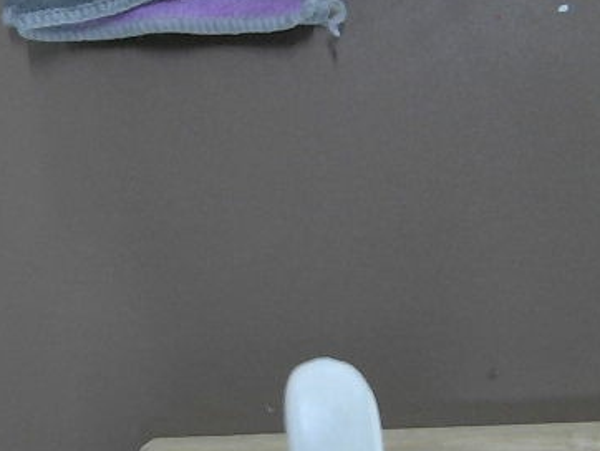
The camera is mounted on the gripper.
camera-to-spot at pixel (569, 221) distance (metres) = 0.25
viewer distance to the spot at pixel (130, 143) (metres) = 0.28
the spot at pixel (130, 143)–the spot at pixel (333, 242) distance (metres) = 0.08
